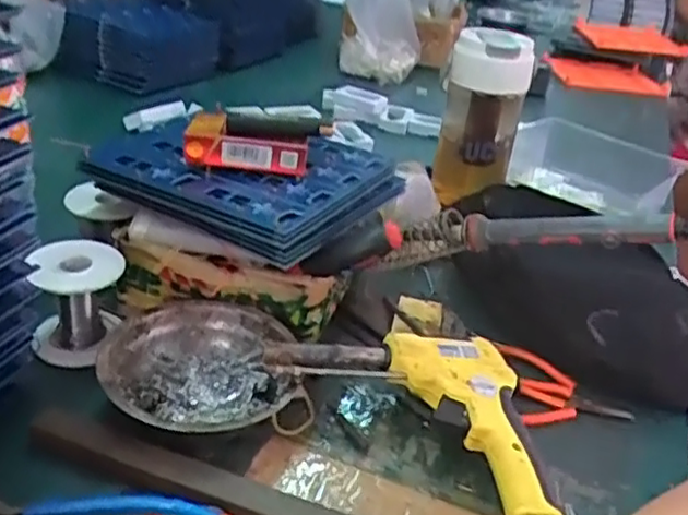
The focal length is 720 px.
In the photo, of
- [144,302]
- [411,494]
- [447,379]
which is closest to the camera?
[411,494]

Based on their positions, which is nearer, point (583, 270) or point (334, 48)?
point (583, 270)

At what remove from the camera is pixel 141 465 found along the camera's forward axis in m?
0.414

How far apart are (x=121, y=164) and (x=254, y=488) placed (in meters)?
0.260

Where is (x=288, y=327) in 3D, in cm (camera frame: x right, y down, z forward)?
(-3.9, 5.0, 51.5)

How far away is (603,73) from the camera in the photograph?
1177 mm

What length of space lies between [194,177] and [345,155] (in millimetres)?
124

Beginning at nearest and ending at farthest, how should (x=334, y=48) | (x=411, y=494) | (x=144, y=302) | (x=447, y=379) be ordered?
1. (x=411, y=494)
2. (x=447, y=379)
3. (x=144, y=302)
4. (x=334, y=48)

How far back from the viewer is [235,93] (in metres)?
1.095

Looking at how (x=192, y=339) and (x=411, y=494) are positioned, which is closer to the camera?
(x=411, y=494)

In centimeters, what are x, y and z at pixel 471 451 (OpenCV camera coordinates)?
(8.0, 12.2, 45.3)

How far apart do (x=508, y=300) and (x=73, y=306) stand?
32.2 cm

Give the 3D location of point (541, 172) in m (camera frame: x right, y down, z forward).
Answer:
(0.235, -0.101, 0.859)

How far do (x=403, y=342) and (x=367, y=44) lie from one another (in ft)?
2.551

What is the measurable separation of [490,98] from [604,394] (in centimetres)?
32.6

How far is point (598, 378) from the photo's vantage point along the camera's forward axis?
520mm

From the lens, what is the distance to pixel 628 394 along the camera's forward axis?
1.695 feet

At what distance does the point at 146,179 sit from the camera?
1.683 ft

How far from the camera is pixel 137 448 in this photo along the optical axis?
1.381 feet

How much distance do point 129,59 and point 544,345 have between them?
2.222ft

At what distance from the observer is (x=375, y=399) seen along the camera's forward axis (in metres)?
0.506

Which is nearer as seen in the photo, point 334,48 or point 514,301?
point 514,301

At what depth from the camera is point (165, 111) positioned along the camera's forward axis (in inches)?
33.38
